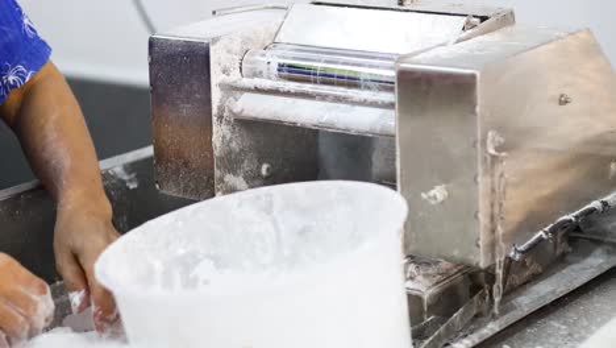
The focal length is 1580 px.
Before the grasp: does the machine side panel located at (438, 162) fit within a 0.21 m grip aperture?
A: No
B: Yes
B
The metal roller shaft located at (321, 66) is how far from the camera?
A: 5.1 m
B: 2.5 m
B
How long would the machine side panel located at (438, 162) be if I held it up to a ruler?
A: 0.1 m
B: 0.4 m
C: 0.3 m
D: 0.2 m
C
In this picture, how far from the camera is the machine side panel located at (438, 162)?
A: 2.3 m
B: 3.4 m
A
